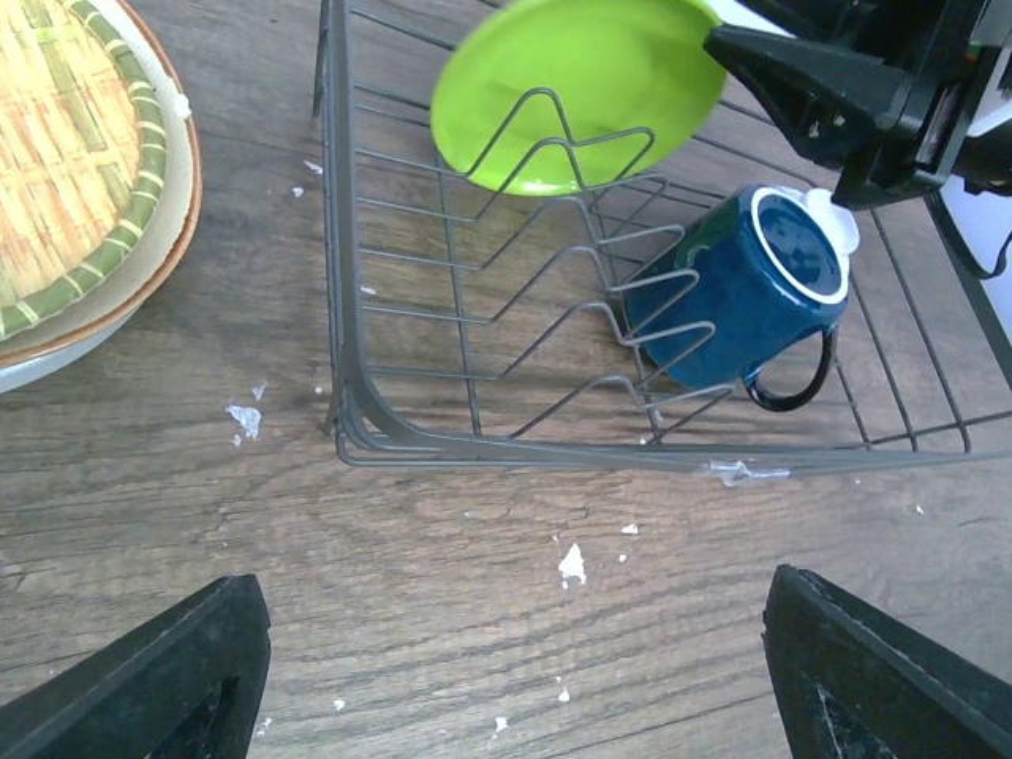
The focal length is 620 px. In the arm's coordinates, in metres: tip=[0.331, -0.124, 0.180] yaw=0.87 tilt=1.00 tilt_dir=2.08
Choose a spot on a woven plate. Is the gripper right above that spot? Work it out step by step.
Woven plate: pixel (83, 133)
Spot straight below the gripper: (294, 663)
Offset right in the image ≈ -0.110 m
Offset up in the image ≈ 0.171 m
Image right, in the arm's axes = (cos(yaw), sin(yaw)) = (cos(0.87), sin(0.87)) = (0.645, 0.764)
Image up, in the arm's axes = (-sin(yaw), cos(yaw)) = (-0.764, 0.645)
Move = offset right * image right + offset up * image up = -0.110 * (0.645, 0.764) + 0.171 * (-0.764, 0.645) = (-0.202, 0.026) m
Target = tip + move = (0.331, -0.124) + (-0.202, 0.026) = (0.129, -0.098) m
Distance to move = sqrt((-0.202)^2 + 0.026^2) = 0.204 m
Lined up (within 0.02 m)? 0.204 >= 0.02, so no
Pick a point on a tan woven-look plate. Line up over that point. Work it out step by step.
Tan woven-look plate: pixel (92, 317)
Spot straight below the gripper: (294, 663)
Offset right in the image ≈ -0.088 m
Offset up in the image ≈ 0.101 m
Image right, in the arm's axes = (cos(yaw), sin(yaw)) = (cos(0.87), sin(0.87)) = (0.645, 0.764)
Image up, in the arm's axes = (-sin(yaw), cos(yaw)) = (-0.764, 0.645)
Move = offset right * image right + offset up * image up = -0.088 * (0.645, 0.764) + 0.101 * (-0.764, 0.645) = (-0.134, -0.002) m
Target = tip + move = (0.331, -0.124) + (-0.134, -0.002) = (0.197, -0.126) m
Distance to move = sqrt((-0.134)^2 + (-0.002)^2) = 0.134 m
Lined up before the move (within 0.02 m)? 0.134 >= 0.02, so no
